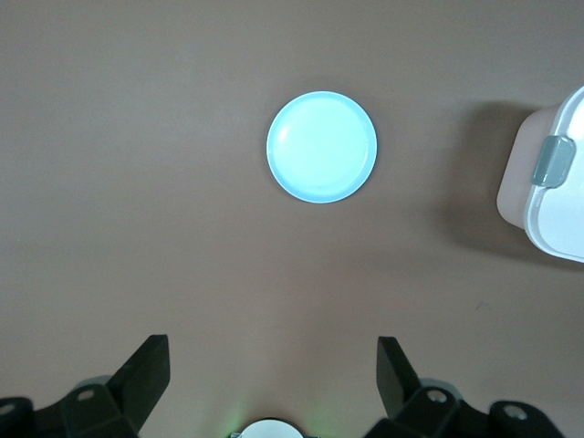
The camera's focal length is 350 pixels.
Give the depth of pixel x=112, y=423 relative to the camera. Give it in centimeters. Answer: around 8.6cm
How far from pixel x=100, y=242 is pixel x=112, y=423? Give it in centimeters. Answer: around 66.6cm
how far away is pixel x=111, y=293 from pixel x=138, y=215
Give it in centimeters. Answer: around 16.8cm
pixel x=538, y=147 or pixel x=100, y=242 nearer to camera Answer: pixel x=538, y=147
